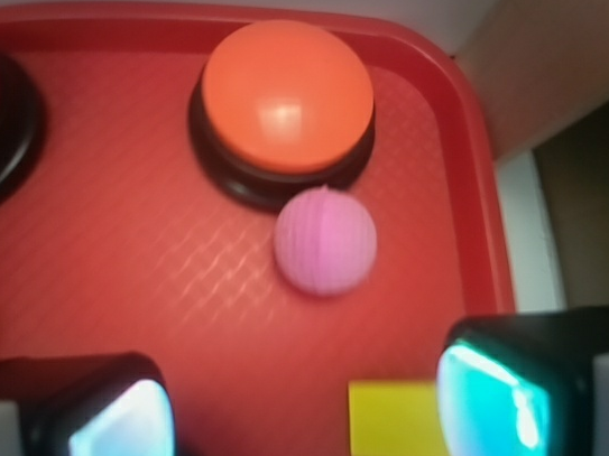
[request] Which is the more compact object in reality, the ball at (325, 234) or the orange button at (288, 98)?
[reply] the ball
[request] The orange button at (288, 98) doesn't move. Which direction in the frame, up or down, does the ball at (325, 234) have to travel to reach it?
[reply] up
